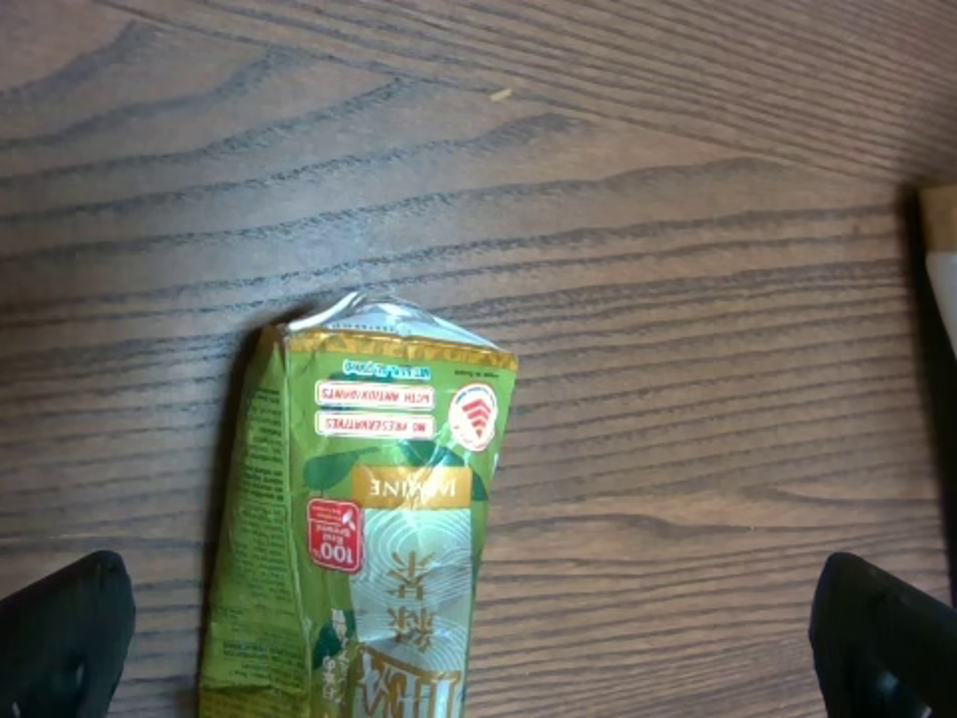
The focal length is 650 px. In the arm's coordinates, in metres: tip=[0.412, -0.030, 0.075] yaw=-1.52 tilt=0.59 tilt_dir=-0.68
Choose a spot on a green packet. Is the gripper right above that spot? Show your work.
Green packet: at (375, 399)
Spot straight below the gripper: (378, 522)
Error right in the picture ≈ -0.001 m
Error up in the picture ≈ 0.025 m
Picture right, in the arm's axes = (cos(yaw), sin(yaw)) = (cos(-1.52), sin(-1.52)) = (0.051, -0.999)
Picture up, in the arm's axes = (-sin(yaw), cos(yaw)) = (0.999, 0.051)
Move = error right · picture right + error up · picture up = -0.001 · (0.051, -0.999) + 0.025 · (0.999, 0.051) = (0.025, 0.002) m
Target = tip + move = (0.412, -0.030) + (0.025, 0.002) = (0.437, -0.028) m
Length of the move = √(0.025² + 0.002²) = 0.025 m
Lined up (within 0.02 m)? 0.025 ≥ 0.02, so no
